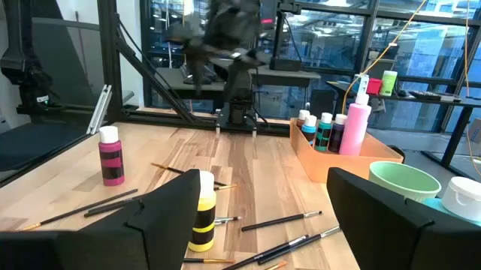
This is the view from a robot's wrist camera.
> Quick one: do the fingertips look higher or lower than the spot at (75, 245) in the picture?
higher
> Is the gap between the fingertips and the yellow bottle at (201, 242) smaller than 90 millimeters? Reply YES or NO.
NO
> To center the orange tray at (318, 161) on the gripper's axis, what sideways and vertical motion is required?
right by 132 millimeters, down by 160 millimeters
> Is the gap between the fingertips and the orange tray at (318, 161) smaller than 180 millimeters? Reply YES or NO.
NO
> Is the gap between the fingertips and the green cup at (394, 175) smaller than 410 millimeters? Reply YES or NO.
YES
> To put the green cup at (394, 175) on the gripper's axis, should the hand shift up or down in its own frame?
down
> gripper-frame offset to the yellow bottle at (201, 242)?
left by 65 millimeters, down by 173 millimeters, forward by 136 millimeters
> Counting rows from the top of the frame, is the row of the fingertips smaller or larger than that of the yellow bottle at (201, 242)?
smaller
